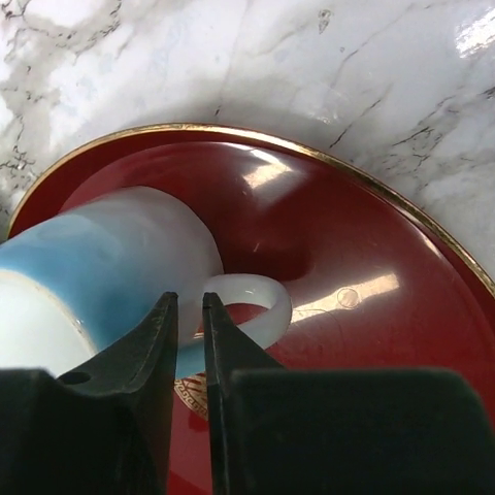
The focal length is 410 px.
Input: Is the gripper horizontally offset to the right of the mug?
Output: yes
Input: Is the red plate at pixel (386,289) to be moved right or left in the image to line up with the gripper, which stays still?
Output: left
Input: Would the fingertips go beyond being level with the red plate at pixel (386,289) if the gripper moved 4 cm the way it points?
Output: yes
